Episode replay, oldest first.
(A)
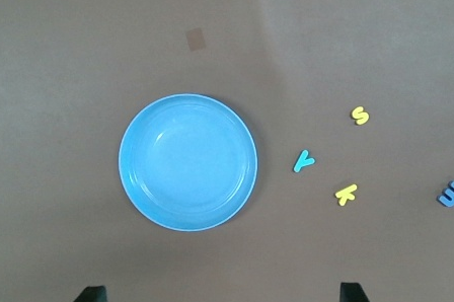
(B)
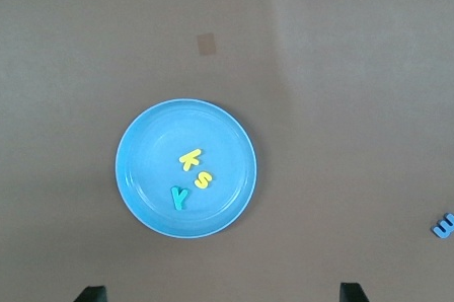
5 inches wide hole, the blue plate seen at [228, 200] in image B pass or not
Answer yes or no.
No

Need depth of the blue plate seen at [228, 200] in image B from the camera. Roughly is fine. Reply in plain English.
From the lens, the blue plate seen at [228, 200] in image B is about 23 inches away.

